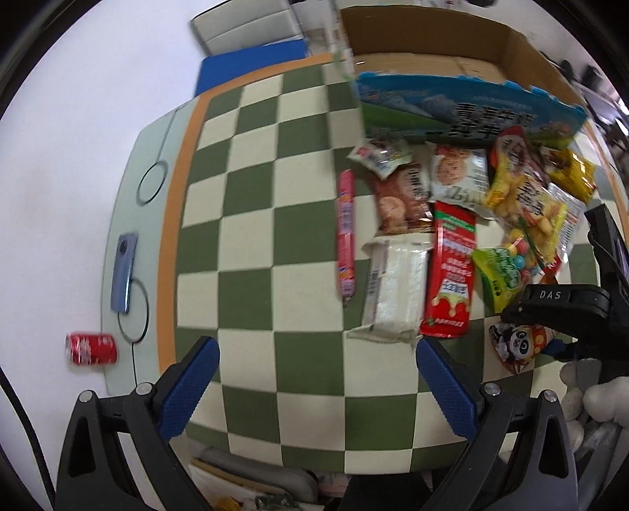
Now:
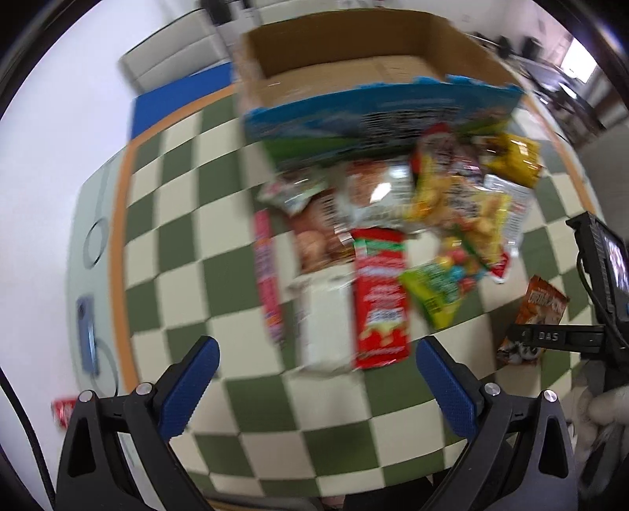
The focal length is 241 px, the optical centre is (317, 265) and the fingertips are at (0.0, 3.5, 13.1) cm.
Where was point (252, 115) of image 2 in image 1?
[359, 78]
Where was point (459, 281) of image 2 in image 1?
[520, 270]
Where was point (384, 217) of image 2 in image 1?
[461, 198]
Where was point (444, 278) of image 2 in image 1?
[509, 263]
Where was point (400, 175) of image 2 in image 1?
[479, 164]
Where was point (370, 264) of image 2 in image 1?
[447, 237]
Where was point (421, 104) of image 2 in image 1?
[504, 105]
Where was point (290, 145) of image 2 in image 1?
[387, 114]
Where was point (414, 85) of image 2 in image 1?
[501, 87]
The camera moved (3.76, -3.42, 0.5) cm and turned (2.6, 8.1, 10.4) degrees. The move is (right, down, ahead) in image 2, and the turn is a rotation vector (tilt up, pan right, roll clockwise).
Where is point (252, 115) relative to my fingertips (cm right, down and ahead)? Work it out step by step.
Same point in image 1: (359, 78)
Lens distortion: too large to triangulate
Depth ≈ 14.6 cm
Right of the camera ≈ -4.7 cm
Down from the camera ≈ -10.9 cm
From the fingertips = (right, down, depth) − fingertips = (-4.7, -10.9, 14.6) − (0.0, 3.5, 13.1) = (-4.7, -14.4, 1.5) cm
Would closing now pinch that exact spot? no
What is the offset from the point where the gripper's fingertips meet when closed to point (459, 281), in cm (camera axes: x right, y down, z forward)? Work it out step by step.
Same point in image 1: (520, 270)
Lens distortion: too large to triangulate
Depth ≈ 19.7 cm
Right of the camera ≈ 13.3 cm
Down from the camera ≈ 1.5 cm
From the fingertips = (right, down, depth) − fingertips = (13.3, 1.5, 19.7) − (0.0, 3.5, 13.1) = (13.3, -2.0, 6.6) cm
Would closing now pinch that exact spot? no
